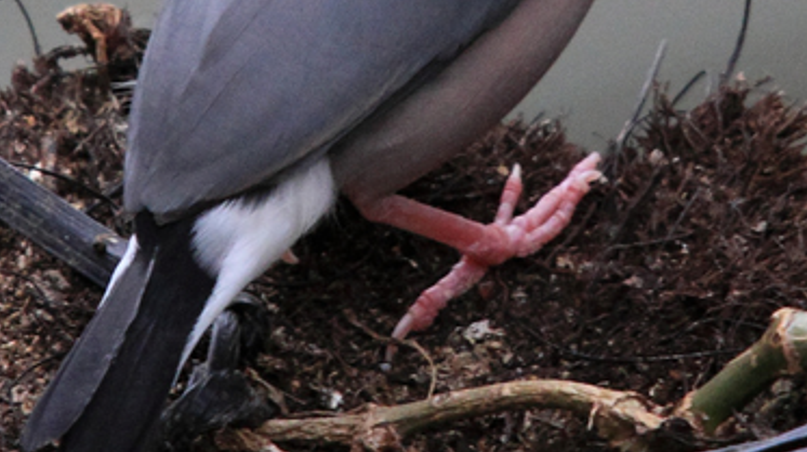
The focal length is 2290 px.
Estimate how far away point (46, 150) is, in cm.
26.9
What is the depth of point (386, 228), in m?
0.269
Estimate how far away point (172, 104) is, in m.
0.251
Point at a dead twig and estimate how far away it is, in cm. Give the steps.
Pixel: (479, 403)
Endpoints: (262, 424), (665, 416)
Span in the image = √((665 - 262)² + (424 - 416)²) = 403 px
Real span ≈ 3.9 cm
Distance = focal length × real span / span in the image = 2290 × 3.9 / 403 = 22.2 cm
